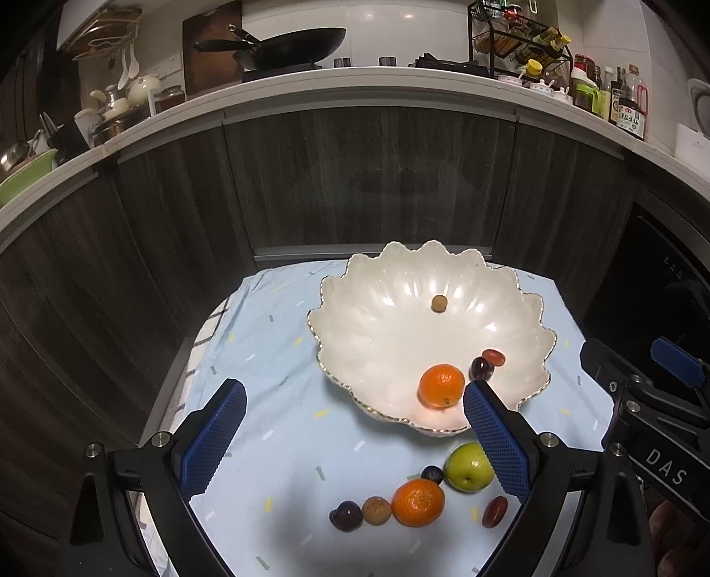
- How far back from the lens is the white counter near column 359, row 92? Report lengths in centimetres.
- 42.1 centimeters
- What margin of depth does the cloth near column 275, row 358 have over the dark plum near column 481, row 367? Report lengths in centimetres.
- 5.2 centimeters
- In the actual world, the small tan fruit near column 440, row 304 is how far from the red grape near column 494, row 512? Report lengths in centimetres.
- 27.9 centimeters
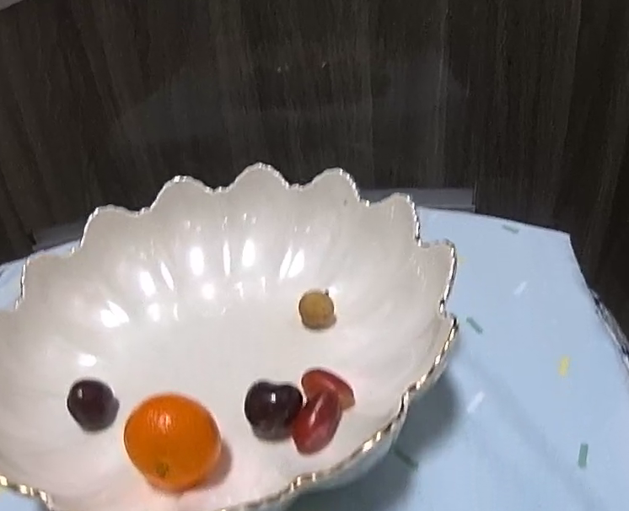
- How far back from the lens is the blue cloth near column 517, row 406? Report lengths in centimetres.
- 25.8 centimeters
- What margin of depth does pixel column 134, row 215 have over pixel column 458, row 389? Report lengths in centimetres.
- 10.5 centimeters
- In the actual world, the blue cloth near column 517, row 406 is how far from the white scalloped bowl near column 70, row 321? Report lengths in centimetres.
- 29.2 centimeters
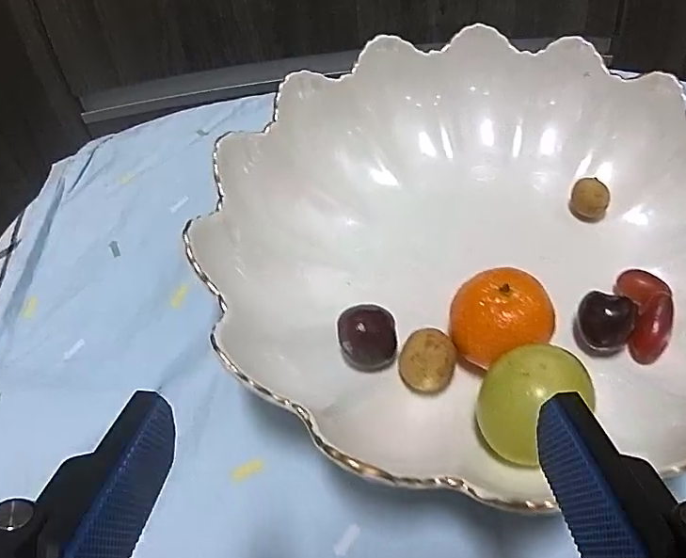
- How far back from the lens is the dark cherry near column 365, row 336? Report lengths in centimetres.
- 25.4 centimeters
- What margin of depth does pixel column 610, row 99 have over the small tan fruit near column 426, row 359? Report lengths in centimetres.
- 6.5 centimeters
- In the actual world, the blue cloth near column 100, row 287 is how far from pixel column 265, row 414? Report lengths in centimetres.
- 13.2 centimeters
